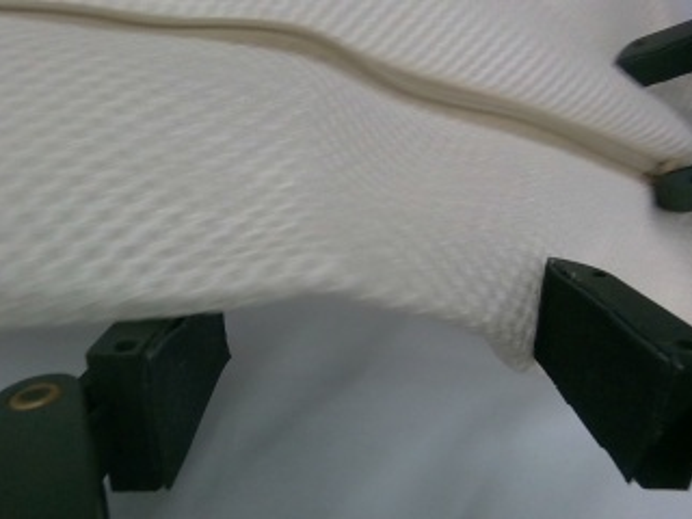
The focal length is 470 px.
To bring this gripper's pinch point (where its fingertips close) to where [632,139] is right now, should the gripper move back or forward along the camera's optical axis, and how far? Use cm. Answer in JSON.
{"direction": "forward", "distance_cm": 5.1}

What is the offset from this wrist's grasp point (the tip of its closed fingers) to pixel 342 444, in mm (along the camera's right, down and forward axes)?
(-8, 42, 13)

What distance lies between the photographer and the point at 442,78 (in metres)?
0.135

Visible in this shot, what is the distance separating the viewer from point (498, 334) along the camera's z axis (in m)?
0.096

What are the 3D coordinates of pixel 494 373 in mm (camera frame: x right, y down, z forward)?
(48, 37, 152)

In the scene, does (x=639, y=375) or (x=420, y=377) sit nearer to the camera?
(x=639, y=375)

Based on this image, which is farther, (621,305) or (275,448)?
(275,448)

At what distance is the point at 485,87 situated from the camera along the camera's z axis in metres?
0.143

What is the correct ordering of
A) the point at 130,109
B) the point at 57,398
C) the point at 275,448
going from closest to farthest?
1. the point at 57,398
2. the point at 130,109
3. the point at 275,448

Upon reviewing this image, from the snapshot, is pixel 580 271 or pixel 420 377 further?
pixel 420 377

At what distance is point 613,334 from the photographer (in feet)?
0.240

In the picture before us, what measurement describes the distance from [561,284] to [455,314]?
0.020 m

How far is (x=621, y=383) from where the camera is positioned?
71 mm

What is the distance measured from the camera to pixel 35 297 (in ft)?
0.234

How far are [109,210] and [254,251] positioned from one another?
2.5cm

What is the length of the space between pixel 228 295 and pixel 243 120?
0.035m

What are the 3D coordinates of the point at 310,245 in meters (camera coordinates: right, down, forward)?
(-0.007, -0.003, 0.087)

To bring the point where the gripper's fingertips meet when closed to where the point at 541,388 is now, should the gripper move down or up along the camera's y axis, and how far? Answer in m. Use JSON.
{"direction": "down", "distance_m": 0.035}

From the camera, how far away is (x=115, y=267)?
2.91 inches

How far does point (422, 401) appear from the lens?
0.140m

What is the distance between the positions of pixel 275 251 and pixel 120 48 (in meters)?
0.051

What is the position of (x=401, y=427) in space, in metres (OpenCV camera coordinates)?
(0.016, 0.048, 0.135)

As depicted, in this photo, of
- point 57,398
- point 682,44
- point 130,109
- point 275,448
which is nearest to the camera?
point 57,398

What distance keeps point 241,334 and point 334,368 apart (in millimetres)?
28

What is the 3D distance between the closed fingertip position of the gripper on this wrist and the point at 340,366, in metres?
0.032

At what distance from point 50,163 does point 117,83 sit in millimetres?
20

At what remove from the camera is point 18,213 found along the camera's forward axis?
0.072m
